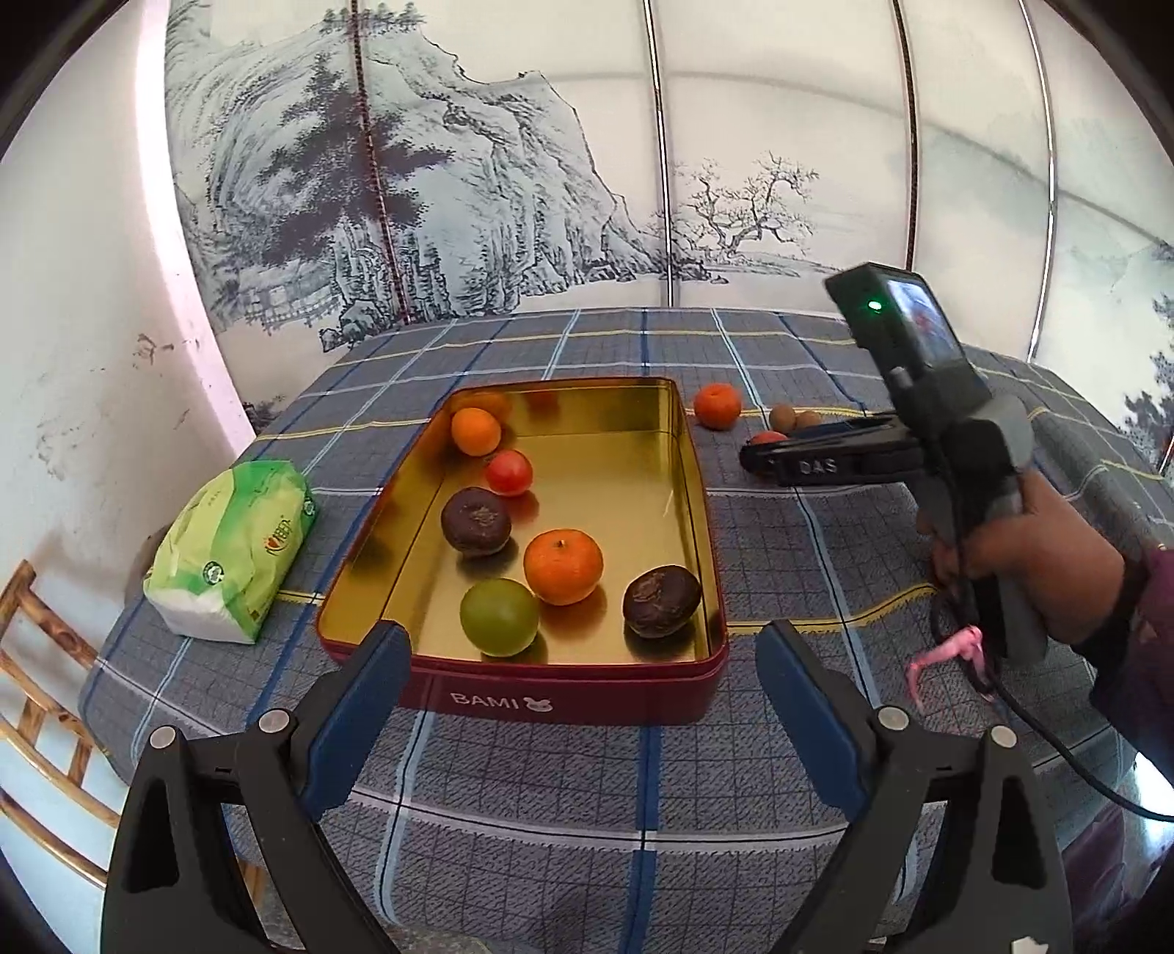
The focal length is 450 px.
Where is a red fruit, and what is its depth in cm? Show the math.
Pixel: (507, 472)
Opposite edges: (485, 473), (533, 473)
Size in the image = 533 - 485 = 48 px
Real size: about 3.2 cm
Depth = focal length * real size / size in the image = 450 * 3.2 / 48 = 30.0 cm
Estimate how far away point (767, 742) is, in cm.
16.2
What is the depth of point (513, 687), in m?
0.16
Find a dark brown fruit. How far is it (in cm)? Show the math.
Pixel: (662, 597)
Opposite edges: (627, 622), (697, 579)
Size in the image = sqrt((697 - 627)^2 + (622 - 579)^2) = 82 px
Real size: about 3.8 cm
Depth = focal length * real size / size in the image = 450 * 3.8 / 82 = 20.9 cm
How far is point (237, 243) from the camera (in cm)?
59.5
